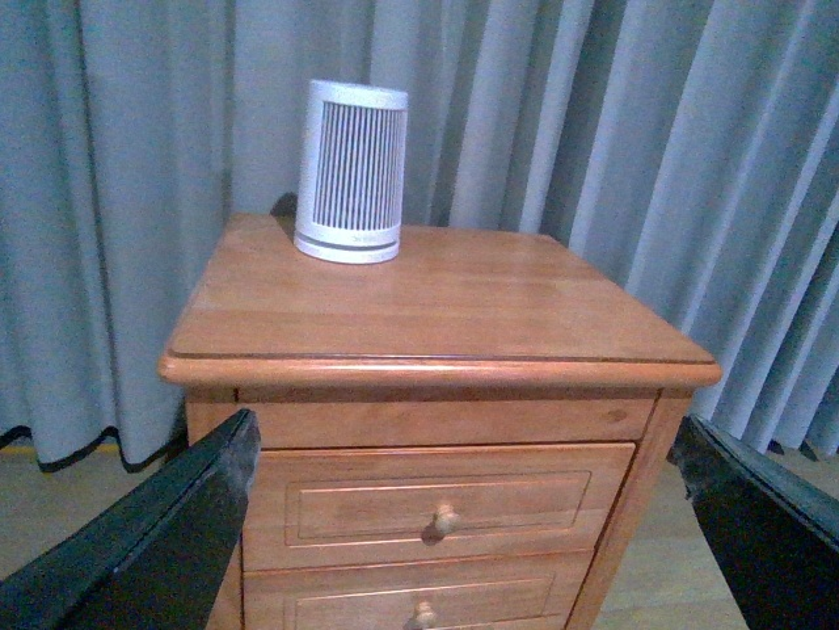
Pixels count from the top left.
Prompt: Is the orange-brown nightstand at (433,302) less than 66 centimetres away from the gripper tips or not? True or false?
Response: true

